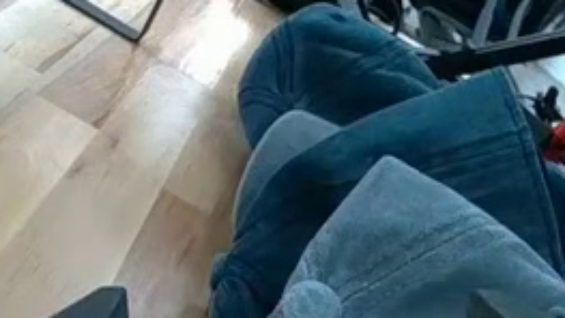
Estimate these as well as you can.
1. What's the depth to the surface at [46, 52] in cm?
Approx. 37.6 cm
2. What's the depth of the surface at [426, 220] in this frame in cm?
Approx. 19.5 cm
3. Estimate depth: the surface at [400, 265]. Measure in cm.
Approx. 18.5 cm
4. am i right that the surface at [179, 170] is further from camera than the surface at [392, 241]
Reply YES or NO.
YES
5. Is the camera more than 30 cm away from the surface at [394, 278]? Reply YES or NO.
NO
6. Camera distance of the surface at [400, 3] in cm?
Approx. 77.4 cm
